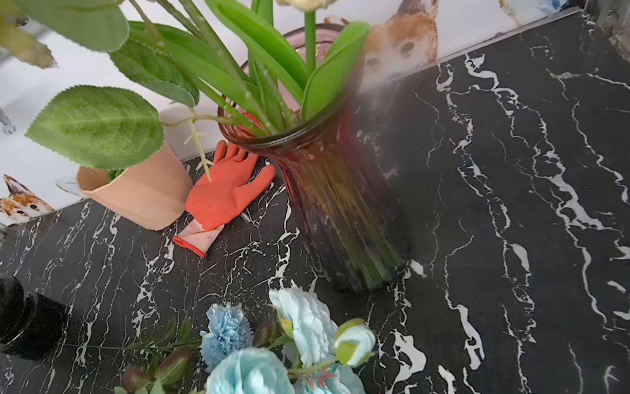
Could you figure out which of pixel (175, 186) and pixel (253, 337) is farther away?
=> pixel (175, 186)
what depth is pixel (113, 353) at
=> 42.5 centimeters
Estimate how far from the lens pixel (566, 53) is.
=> 43.8 centimeters
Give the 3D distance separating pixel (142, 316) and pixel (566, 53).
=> 60.0 centimeters
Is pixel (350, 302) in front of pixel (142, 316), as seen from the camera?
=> yes
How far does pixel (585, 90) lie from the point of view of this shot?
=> 40.2 centimeters
